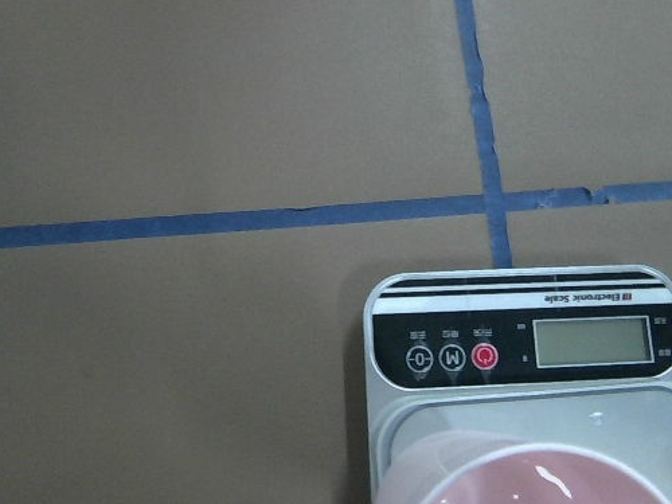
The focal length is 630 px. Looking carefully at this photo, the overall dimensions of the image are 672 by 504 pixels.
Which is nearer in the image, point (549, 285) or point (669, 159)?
point (549, 285)

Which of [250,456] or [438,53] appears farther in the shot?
[438,53]

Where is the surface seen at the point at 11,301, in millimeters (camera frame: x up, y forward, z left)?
(-23, 289, 150)

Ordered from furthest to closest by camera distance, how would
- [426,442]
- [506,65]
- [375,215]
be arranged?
[506,65] > [375,215] > [426,442]

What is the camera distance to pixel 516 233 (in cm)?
31.1

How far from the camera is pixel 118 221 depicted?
30.0 centimetres

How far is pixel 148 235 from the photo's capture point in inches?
11.78

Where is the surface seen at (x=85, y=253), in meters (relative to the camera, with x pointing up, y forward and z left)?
(-0.001, 0.296, 0.118)

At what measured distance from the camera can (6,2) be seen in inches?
12.49

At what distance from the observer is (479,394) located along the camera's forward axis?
10.32 inches

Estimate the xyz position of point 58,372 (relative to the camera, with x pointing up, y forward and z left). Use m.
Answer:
(-0.055, 0.285, 0.126)

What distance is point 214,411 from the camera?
0.937ft

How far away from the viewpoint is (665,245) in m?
0.316

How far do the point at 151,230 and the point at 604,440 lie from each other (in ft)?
0.731

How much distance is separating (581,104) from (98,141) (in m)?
0.246

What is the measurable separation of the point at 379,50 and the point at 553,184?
11.3 cm

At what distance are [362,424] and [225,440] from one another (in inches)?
2.47

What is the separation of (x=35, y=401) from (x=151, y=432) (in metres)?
0.054

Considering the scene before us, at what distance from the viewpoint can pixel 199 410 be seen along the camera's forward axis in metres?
0.285

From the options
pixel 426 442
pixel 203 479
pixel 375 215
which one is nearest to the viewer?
pixel 426 442

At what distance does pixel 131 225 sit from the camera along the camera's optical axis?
11.80 inches

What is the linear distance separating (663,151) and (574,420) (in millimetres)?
156

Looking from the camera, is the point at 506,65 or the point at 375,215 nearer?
the point at 375,215
